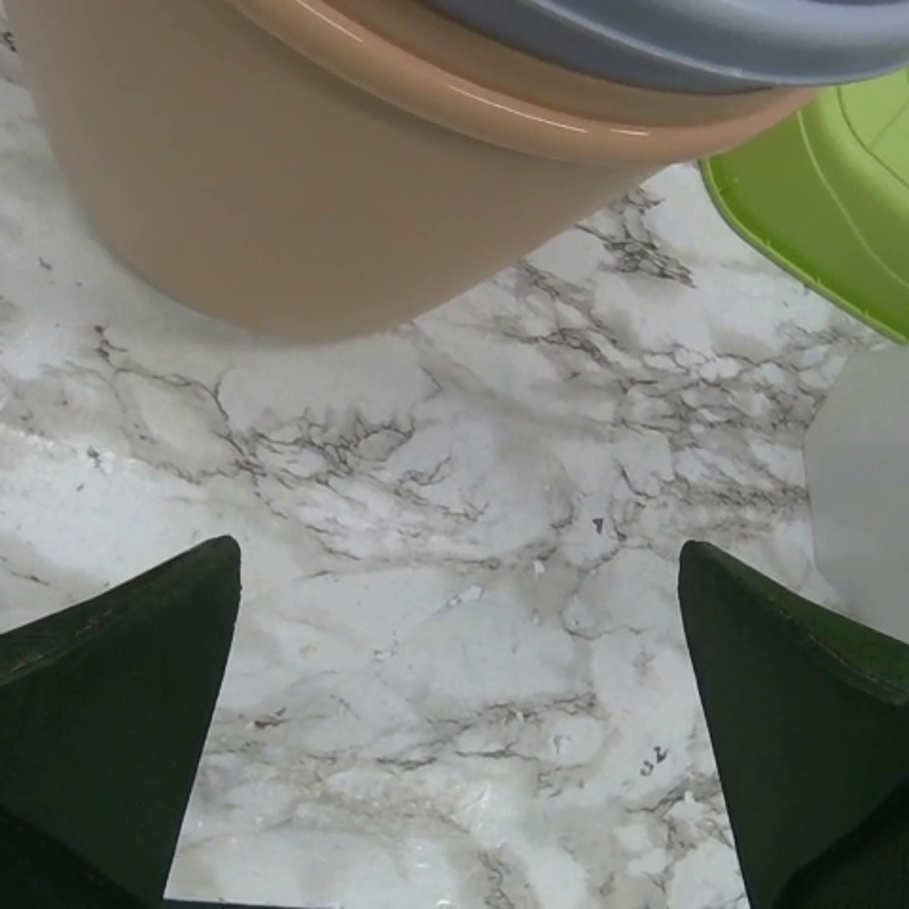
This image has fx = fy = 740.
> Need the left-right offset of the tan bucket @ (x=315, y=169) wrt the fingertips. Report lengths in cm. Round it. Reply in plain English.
My estimate is 4 centimeters left.
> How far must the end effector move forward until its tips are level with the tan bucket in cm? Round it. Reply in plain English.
About 9 centimeters.
